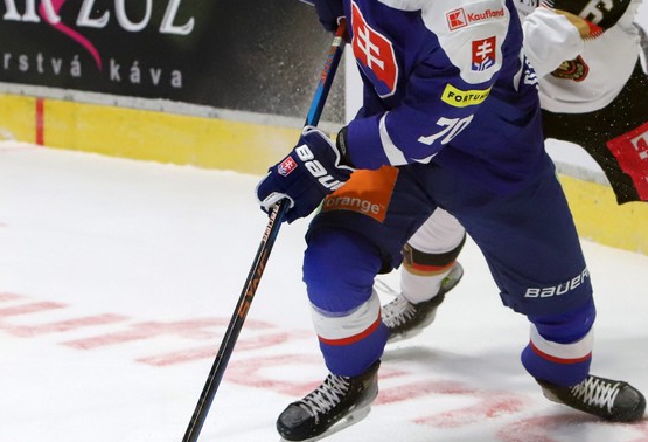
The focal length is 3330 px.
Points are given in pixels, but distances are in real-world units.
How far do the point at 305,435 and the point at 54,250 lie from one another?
11.9 feet

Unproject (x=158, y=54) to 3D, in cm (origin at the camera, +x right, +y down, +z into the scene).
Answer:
(-62, -62, 1244)

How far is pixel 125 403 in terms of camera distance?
6.69 meters

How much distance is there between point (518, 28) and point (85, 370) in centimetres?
168

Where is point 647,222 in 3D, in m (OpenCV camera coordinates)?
(0.94, 0.01, 9.70)

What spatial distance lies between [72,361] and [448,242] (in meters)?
0.89

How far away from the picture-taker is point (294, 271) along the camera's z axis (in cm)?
920

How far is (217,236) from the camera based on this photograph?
10.00 m

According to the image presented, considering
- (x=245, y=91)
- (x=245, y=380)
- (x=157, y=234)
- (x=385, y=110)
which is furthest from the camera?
(x=245, y=91)

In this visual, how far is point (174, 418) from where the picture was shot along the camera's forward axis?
6522mm

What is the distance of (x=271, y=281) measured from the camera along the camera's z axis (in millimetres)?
8952

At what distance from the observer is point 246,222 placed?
10.4m

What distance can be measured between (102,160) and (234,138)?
0.73m

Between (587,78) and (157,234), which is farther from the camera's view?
(157,234)

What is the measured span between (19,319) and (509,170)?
7.52 ft

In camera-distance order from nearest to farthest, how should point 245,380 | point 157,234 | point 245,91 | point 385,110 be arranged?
point 385,110
point 245,380
point 157,234
point 245,91

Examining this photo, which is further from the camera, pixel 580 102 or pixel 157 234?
pixel 157 234

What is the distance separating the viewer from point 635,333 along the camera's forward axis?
26.7 ft

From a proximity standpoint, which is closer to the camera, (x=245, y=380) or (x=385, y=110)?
(x=385, y=110)

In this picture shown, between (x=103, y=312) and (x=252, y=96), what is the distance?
3.83 meters

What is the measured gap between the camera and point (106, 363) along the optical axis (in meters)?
7.30

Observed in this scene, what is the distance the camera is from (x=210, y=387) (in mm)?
5460

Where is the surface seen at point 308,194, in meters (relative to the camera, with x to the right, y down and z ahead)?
(-0.03, -0.05, 5.76)
